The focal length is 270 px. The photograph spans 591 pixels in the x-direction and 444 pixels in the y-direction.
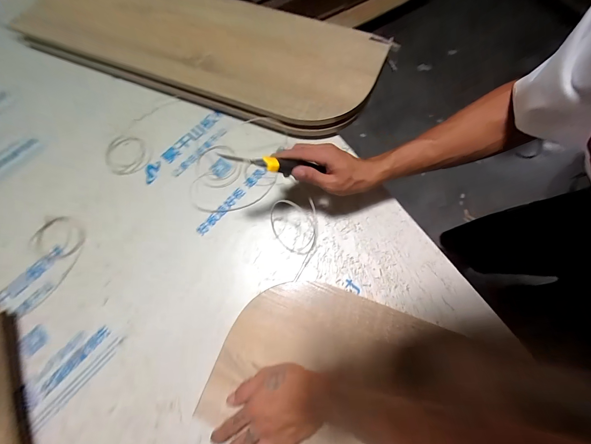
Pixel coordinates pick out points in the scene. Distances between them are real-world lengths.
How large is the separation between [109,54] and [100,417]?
0.67 m

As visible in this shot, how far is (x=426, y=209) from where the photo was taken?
4.365 ft

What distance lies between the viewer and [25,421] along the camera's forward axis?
37.9 cm

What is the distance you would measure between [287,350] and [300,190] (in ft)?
0.85

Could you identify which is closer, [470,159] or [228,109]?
[470,159]

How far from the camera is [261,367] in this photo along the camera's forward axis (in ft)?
1.26

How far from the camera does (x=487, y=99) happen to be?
1.188 ft

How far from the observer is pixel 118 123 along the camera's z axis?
0.58m

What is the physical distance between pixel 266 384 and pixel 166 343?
0.17 m

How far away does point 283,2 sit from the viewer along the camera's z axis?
160.9cm

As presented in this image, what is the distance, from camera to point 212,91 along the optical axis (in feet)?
1.68

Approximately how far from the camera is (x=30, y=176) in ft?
1.66

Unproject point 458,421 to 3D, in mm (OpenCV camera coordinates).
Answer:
(144, 177, 240)

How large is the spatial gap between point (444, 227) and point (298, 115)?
1.13m

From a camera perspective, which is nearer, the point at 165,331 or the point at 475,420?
the point at 475,420

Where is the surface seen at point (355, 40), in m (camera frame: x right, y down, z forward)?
(0.124, -0.378, 0.563)

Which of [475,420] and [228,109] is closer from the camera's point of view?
[475,420]

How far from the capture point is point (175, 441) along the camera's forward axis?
14.72 inches

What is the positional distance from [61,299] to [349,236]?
0.48 m

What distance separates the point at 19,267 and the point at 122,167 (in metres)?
0.23

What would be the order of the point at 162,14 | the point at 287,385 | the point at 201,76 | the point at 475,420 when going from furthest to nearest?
the point at 162,14, the point at 201,76, the point at 287,385, the point at 475,420

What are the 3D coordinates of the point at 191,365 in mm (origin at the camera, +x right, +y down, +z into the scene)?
(-153, 211, 398)

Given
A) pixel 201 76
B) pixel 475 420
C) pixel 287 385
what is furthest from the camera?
pixel 201 76
